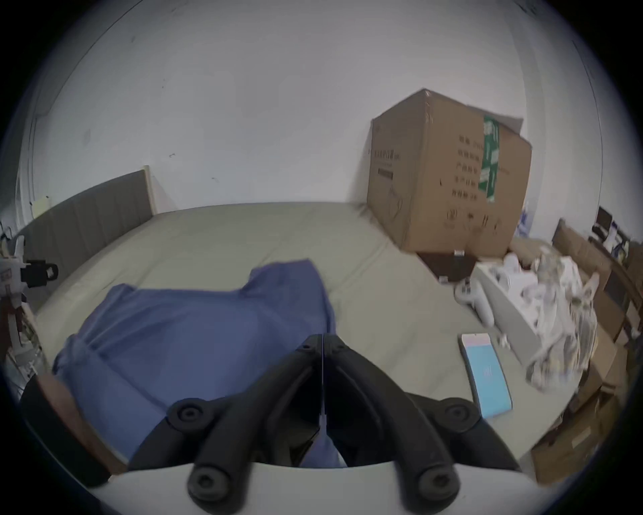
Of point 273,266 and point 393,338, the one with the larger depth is point 273,266.
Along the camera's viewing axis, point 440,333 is 29.4cm out.
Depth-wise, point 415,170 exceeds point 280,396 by 41.4cm.
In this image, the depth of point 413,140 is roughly 45.8cm.
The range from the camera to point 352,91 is 77.0cm.
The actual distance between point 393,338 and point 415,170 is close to 45.3cm.
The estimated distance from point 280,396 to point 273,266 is 40.5cm.
